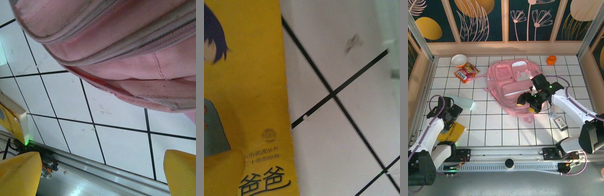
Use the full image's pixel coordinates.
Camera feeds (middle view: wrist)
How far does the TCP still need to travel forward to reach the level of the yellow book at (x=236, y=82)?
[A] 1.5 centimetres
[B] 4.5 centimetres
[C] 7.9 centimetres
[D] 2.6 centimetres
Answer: [D] 2.6 centimetres
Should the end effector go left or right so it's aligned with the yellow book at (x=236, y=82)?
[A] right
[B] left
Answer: [B] left
